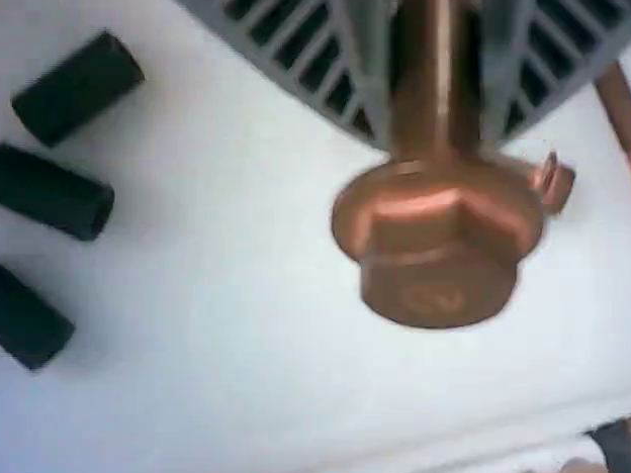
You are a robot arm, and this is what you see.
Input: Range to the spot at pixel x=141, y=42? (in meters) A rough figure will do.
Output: ~0.29m
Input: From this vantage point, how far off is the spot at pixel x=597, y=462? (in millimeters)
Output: ~300mm
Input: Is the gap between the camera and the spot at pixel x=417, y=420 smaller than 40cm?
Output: yes
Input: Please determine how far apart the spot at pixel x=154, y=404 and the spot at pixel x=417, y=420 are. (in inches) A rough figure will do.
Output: ~7in
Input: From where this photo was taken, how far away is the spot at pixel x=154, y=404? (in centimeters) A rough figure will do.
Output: ~29cm
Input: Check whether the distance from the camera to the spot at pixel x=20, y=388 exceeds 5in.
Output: yes
